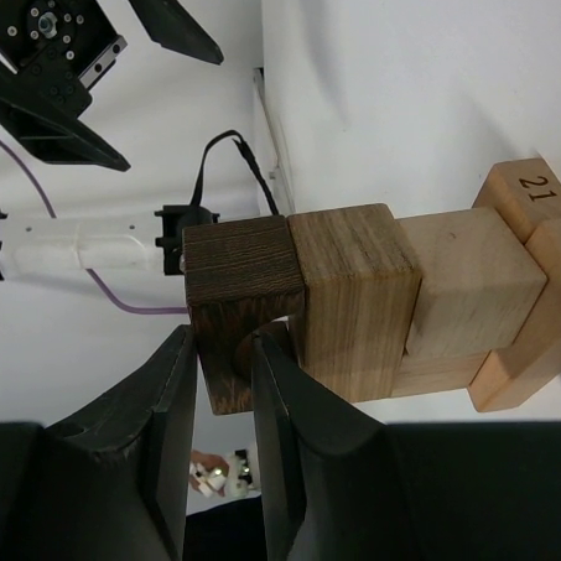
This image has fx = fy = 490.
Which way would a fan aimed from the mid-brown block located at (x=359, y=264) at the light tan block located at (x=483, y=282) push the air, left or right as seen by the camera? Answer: Right.
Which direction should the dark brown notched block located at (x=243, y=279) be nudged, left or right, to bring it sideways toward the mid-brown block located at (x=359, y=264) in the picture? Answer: Right.
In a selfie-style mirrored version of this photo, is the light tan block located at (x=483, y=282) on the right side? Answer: No.
